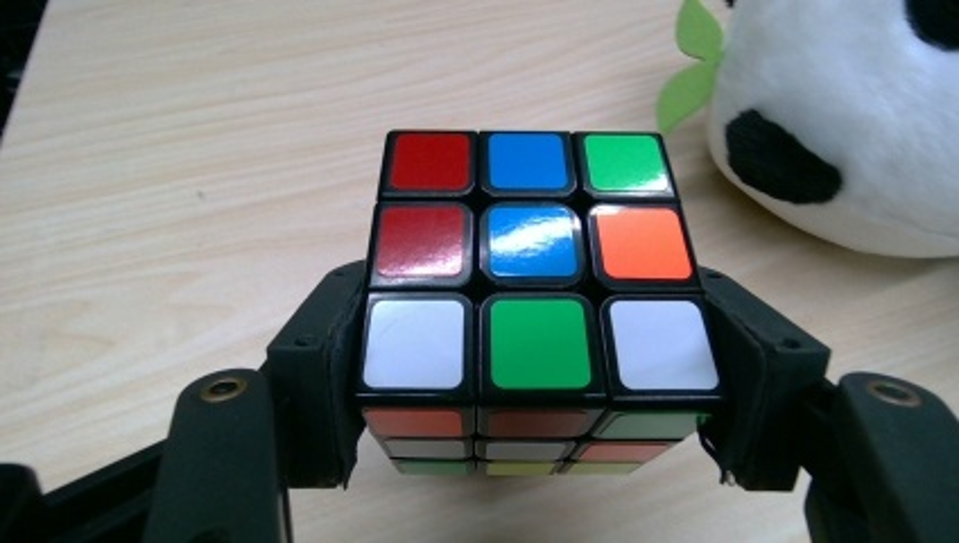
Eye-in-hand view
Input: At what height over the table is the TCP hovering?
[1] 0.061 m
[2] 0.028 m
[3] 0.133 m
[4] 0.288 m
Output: [1] 0.061 m
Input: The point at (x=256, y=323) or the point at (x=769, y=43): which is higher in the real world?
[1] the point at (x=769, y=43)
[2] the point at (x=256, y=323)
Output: [1] the point at (x=769, y=43)
